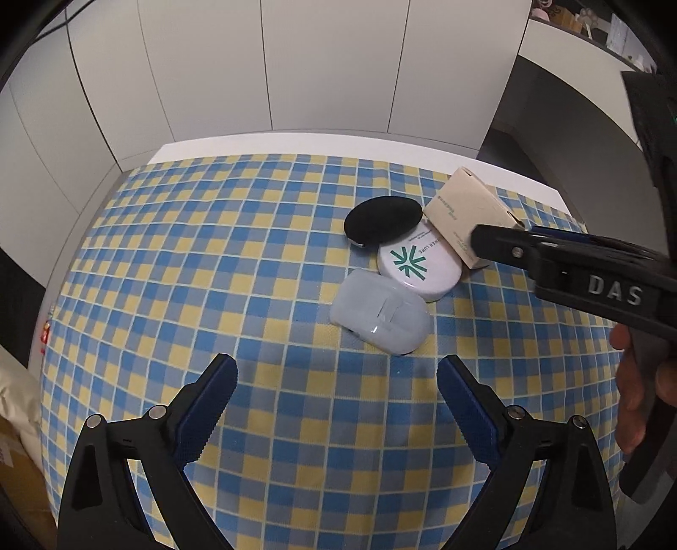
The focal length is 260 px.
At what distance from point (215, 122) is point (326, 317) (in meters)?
1.09

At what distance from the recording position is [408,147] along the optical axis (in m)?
0.24

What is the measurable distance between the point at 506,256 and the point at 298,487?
0.16m

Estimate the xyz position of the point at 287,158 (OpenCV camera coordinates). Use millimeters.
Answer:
(-45, -119, 219)

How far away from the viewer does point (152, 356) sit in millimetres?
130

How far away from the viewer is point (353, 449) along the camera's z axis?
4.52 inches

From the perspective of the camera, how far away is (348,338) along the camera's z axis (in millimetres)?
144

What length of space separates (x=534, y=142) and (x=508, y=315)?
1.72 m

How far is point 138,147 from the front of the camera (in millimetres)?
851

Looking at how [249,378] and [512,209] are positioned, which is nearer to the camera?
[249,378]

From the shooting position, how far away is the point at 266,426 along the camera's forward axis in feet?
0.39

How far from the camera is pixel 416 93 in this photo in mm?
739

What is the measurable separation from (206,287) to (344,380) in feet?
0.34

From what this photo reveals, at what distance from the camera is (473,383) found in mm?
84

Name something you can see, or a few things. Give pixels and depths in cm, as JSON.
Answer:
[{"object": "translucent plastic case", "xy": [380, 318], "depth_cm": 13.7}, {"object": "white round compact", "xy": [418, 261], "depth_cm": 15.0}, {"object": "box", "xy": [466, 211], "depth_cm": 13.5}]

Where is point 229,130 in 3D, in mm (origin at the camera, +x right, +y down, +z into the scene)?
(-447, -649, 879)

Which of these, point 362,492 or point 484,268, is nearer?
point 362,492
